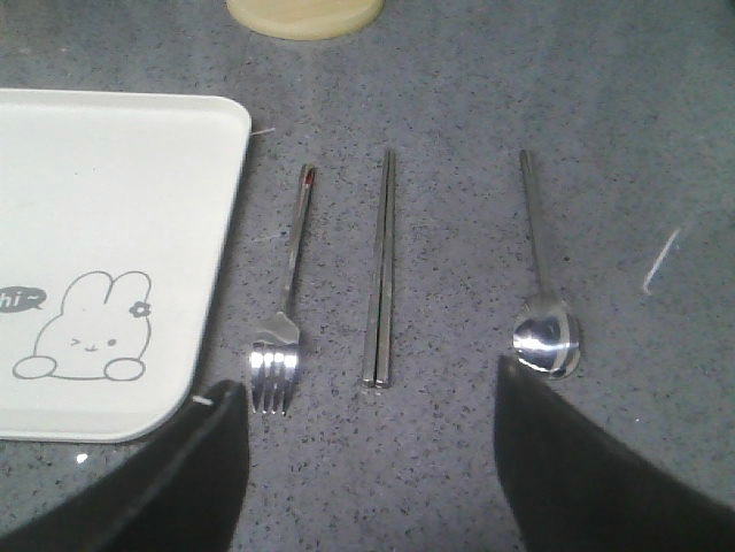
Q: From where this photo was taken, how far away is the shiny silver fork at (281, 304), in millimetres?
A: 328 millimetres
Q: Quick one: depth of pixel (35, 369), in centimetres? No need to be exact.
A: 30 centimetres
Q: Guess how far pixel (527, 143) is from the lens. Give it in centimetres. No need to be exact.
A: 42 centimetres
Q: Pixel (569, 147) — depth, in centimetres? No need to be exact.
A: 42 centimetres
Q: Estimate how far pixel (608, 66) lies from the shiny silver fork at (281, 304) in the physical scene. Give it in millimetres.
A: 358 millimetres
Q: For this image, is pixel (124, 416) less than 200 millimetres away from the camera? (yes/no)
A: No
